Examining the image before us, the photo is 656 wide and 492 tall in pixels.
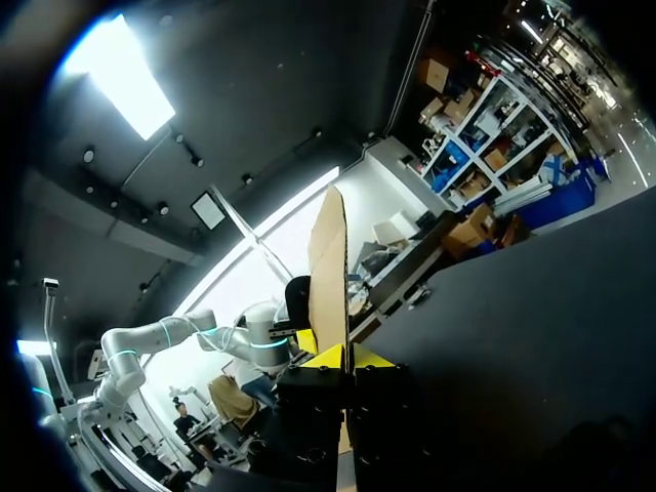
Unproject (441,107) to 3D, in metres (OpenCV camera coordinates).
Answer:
(1.144, -1.836, 1.861)

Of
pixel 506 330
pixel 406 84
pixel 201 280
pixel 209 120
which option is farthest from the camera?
pixel 201 280

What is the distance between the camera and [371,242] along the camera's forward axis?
137.78 inches

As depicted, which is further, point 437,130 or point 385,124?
point 385,124

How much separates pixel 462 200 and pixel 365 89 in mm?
2322

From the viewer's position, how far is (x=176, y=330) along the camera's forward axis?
0.533 m

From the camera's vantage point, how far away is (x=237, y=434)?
1689mm

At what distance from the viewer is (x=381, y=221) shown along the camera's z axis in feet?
11.746

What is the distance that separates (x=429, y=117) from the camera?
2.113 meters

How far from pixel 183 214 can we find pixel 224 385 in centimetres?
247.7

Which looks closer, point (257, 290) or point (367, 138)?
point (257, 290)

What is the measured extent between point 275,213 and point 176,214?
5.104ft

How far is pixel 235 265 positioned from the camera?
3.233 m

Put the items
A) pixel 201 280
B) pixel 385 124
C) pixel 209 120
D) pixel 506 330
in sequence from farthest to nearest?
pixel 385 124
pixel 201 280
pixel 209 120
pixel 506 330

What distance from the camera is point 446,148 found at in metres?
2.424

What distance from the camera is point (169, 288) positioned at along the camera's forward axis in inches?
116.85

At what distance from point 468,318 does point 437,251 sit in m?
1.972

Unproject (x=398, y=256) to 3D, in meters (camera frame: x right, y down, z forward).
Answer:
(0.775, -0.087, 3.029)

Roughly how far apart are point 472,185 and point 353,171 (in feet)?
6.992

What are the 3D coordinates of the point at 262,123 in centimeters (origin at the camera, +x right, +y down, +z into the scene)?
(-108.1, -185.5, 228.6)

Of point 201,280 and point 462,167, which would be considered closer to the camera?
point 462,167

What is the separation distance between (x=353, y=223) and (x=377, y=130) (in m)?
1.872

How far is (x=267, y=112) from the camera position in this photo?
2.151 metres
